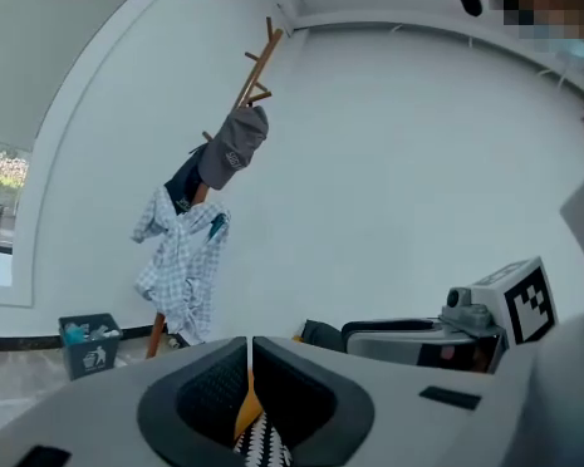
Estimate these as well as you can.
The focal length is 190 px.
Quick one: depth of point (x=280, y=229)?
104 centimeters.

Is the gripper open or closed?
The gripper looks closed, or very nearly so, with its jaws close together.

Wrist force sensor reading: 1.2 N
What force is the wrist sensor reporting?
The wrist sensor is reporting a force of 1.2 N.

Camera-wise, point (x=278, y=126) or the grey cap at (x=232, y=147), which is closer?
The grey cap at (x=232, y=147).

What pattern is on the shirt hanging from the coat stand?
The shirt has a checked pattern.

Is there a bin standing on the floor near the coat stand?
Yes, there is a bin on the floor near the coat stand.

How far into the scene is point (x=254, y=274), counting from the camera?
103 centimeters.

